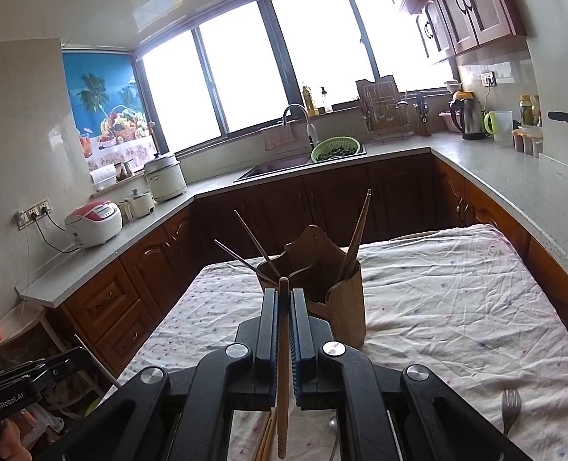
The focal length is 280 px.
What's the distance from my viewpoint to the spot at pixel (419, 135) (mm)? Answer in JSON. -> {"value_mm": 1535}
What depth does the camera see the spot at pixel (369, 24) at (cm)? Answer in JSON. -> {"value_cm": 158.4}
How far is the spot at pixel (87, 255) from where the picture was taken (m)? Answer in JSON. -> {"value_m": 1.104}
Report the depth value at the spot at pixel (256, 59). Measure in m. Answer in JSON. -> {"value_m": 1.912}
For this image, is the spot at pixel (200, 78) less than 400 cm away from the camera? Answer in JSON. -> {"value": true}
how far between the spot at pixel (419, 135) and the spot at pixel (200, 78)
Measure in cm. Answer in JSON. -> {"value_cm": 182.5}
